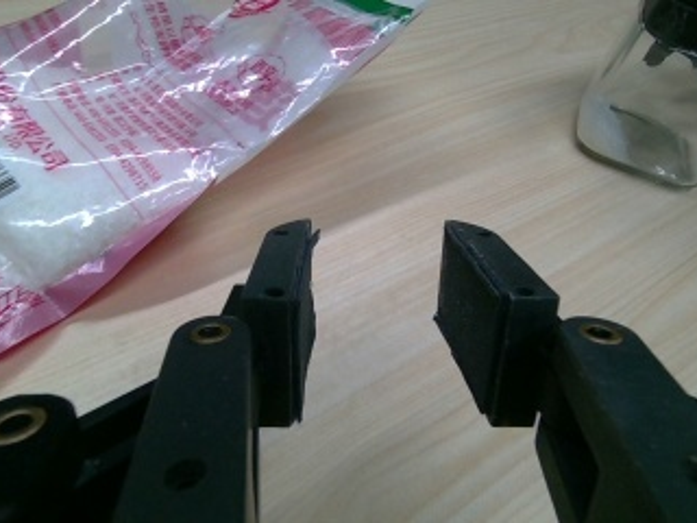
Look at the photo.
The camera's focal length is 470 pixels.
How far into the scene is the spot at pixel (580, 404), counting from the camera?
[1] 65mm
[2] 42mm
1
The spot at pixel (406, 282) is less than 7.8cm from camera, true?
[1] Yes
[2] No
2
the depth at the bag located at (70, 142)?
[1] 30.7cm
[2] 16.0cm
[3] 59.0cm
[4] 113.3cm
2
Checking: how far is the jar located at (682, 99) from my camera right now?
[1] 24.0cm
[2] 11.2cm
1
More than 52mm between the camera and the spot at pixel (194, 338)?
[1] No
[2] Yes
2
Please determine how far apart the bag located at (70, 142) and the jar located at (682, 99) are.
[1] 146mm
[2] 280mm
2
